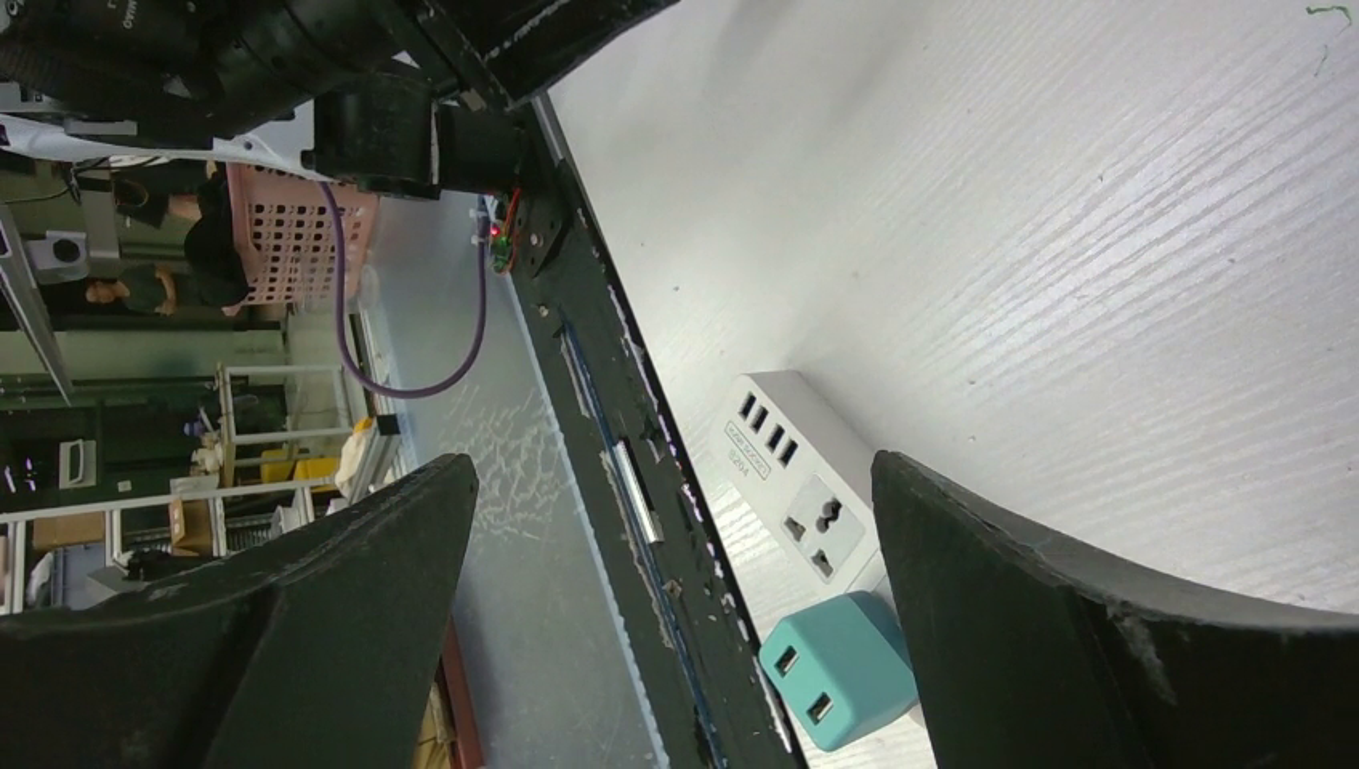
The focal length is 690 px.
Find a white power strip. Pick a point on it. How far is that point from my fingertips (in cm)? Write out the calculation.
Where the fingertips would meet: at (668, 465), depth ≈ 15.0 cm
White power strip: at (800, 460), depth ≈ 28.8 cm
Forward = object depth − fingertip depth = 28.8 − 15.0 = 13.8 cm
Right of the fingertips ≈ 5.3 cm
Down from the fingertips ≈ 1.4 cm
Straight-line distance = √(forward² + right² + down²) = √(13.8² + 5.3² + 1.4²) = 14.8 cm
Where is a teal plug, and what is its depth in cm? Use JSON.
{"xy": [832, 652], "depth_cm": 22.5}
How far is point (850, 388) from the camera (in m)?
0.304
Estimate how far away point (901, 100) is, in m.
0.276
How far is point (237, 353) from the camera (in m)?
4.767
